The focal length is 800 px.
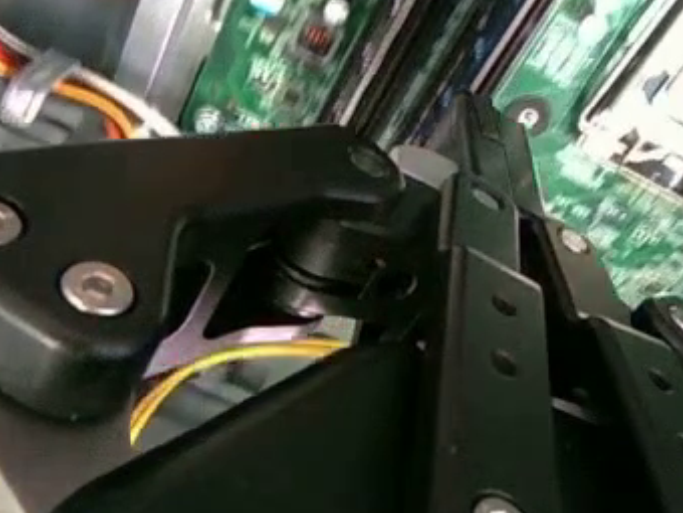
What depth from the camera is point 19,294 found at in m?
0.073

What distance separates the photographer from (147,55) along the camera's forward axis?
212 mm

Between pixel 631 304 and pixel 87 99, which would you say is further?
pixel 631 304

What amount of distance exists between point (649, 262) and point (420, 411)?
0.168m

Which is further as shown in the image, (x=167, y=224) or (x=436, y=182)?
(x=436, y=182)

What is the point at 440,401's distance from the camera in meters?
0.076

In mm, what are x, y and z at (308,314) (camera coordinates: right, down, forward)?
(-5, 8, 116)

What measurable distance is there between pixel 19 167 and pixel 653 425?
0.241 feet

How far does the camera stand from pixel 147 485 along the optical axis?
0.215 feet

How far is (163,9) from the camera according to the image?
204 millimetres

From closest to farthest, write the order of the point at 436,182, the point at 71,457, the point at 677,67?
1. the point at 71,457
2. the point at 436,182
3. the point at 677,67

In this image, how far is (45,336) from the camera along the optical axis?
72mm

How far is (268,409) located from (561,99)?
0.482ft

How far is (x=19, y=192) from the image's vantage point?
8.4cm

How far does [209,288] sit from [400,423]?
3.5 centimetres

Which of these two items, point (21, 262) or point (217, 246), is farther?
point (217, 246)

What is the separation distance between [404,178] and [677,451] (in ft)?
0.204

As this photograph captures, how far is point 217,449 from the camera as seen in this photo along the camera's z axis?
2.79 inches

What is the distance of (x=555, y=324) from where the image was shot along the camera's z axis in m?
0.111

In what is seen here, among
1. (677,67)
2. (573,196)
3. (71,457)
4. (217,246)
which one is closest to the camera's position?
(71,457)

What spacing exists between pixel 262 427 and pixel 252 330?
0.124 feet

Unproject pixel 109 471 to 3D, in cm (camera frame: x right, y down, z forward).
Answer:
(-1.9, 1.8, 6.9)

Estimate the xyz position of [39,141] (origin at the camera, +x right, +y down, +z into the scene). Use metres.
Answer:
(-0.071, -0.027, 0.194)
